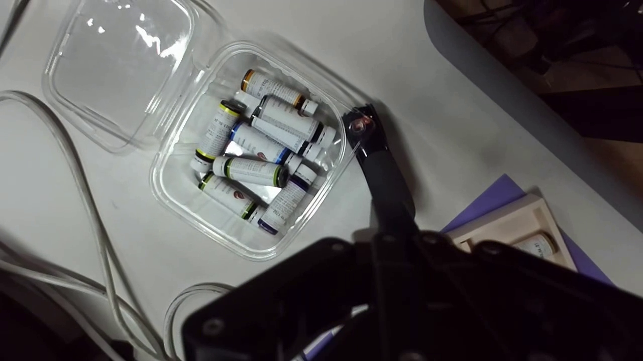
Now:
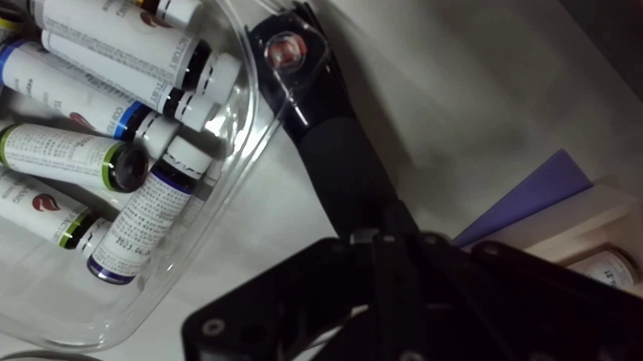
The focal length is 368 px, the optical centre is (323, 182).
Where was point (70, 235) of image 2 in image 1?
[247, 212]
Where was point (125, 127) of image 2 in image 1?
[280, 159]
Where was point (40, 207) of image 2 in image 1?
[236, 196]
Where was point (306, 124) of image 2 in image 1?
[366, 156]
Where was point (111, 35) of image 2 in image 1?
[286, 120]
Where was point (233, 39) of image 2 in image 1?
[334, 120]
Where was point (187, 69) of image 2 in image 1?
[314, 133]
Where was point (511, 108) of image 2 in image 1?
[472, 151]
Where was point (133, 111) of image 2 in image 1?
[284, 152]
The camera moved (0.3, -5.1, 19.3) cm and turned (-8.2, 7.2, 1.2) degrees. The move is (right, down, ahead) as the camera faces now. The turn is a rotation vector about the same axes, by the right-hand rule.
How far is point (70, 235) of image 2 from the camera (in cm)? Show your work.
In image 1: (247, 212)
Lens distortion: small
Corrected for the turn = (247, 212) rotated by (8.2, -7.2, -1.2) degrees = (197, 161)
Disparity in x = 197 - 70 = 127 px
Pixels from centre = 197 - 323 = -126 px
Depth = (focal length * move right - pixels from centre * move ahead) / disparity = (368 * 0.3 - (-126) * 19.3) / 127 = (110.4 - (-2431.8)) / 127 = 2542.2 / 127 = 20.0 cm
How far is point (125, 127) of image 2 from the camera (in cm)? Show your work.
In image 1: (280, 159)
Lens distortion: small
Corrected for the turn = (280, 159) rotated by (8.2, -7.2, -1.2) degrees = (230, 105)
Disparity in x = 230 - 125 = 105 px
Pixels from centre = 230 - 323 = -93 px
Depth = (focal length * move right - pixels from centre * move ahead) / disparity = (368 * 0.3 - (-93) * 19.3) / 105 = (110.4 - (-1794.9)) / 105 = 1905.3 / 105 = 18.1 cm
